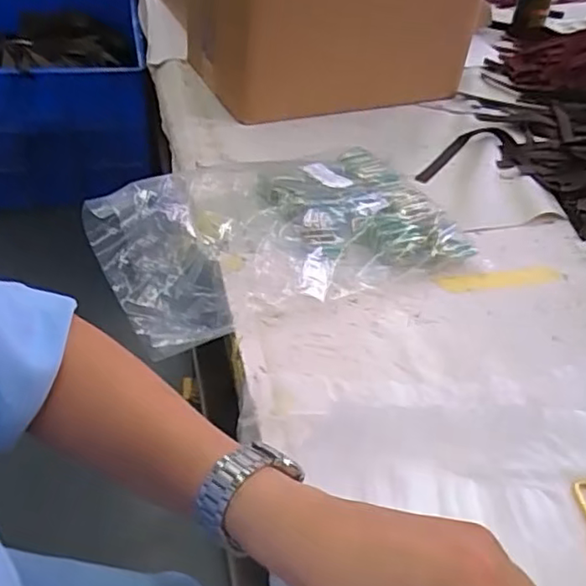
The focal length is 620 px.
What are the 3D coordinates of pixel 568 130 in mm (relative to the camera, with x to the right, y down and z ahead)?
(397, -234, 911)

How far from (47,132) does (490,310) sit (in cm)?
172.7

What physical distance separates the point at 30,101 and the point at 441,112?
1405 mm

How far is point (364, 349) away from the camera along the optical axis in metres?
0.56

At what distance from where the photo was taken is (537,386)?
52.1 centimetres

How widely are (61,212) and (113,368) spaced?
1793 mm

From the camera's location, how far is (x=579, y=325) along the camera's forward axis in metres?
0.60

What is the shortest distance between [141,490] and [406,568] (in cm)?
18.0

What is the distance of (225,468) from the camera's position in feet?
1.15

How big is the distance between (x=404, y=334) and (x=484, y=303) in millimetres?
102

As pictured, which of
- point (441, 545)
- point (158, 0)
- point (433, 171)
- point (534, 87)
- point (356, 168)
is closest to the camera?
point (441, 545)

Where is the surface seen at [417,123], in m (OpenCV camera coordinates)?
(0.179, -0.245, 0.908)

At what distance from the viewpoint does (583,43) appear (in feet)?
3.55

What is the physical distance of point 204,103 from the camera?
92.5 centimetres

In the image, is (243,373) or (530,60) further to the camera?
(530,60)

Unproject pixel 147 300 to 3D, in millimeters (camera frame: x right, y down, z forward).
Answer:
(-141, 8, 593)

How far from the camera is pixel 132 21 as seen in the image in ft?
7.29

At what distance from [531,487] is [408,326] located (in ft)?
0.60

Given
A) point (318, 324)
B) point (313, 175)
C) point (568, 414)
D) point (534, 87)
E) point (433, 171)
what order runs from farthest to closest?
point (534, 87) → point (433, 171) → point (313, 175) → point (318, 324) → point (568, 414)

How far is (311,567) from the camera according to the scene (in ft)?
1.01

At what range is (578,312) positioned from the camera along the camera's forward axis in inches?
24.38

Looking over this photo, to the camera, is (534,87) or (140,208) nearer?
(140,208)
